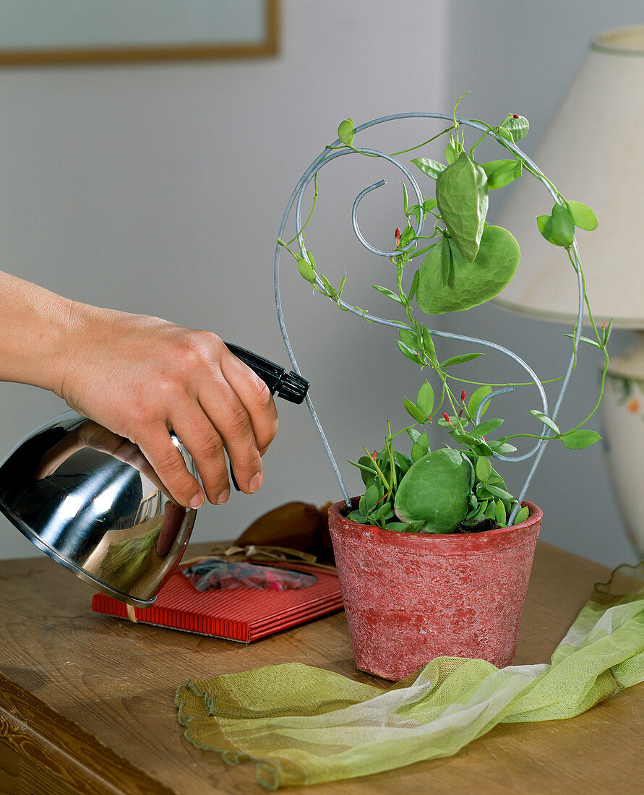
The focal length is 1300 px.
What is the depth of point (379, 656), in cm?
86.7
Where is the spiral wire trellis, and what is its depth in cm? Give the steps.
Position in the image: (445, 334)
Edge pixels: (331, 147), (538, 465)
Span in the image = sqrt((538 - 331)**2 + (465 - 147)**2) = 379 px
Actual span ~ 25.3 cm
Distance = focal length * actual span / span in the image = 1300 * 25.3 / 379 = 86.8 cm
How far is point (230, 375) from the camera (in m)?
0.848
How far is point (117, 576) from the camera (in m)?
0.848
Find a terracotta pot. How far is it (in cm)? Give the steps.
Position in the image: (431, 592)
Edge pixels: (342, 595), (526, 587)
Span in the image = sqrt((526 - 342)**2 + (595 - 587)**2) = 184 px
Actual span ~ 12.0 cm
Distance = focal length * actual span / span in the image = 1300 * 12.0 / 184 = 84.8 cm
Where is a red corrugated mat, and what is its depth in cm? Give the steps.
Position in the image: (232, 606)
Edge pixels: (92, 608), (340, 601)
Span in the image = sqrt((340 - 92)**2 + (608 - 601)**2) = 248 px
Actual span ~ 18.6 cm
Distance = focal length * actual span / span in the image = 1300 * 18.6 / 248 = 97.5 cm
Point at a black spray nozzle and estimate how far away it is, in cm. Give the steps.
Position in the image: (272, 381)
Edge pixels: (238, 491), (265, 358)
Span in the image = sqrt((265 - 238)**2 + (491 - 358)**2) = 136 px
Actual span ~ 8.9 cm
Distance = focal length * actual span / span in the image = 1300 * 8.9 / 136 = 85.1 cm
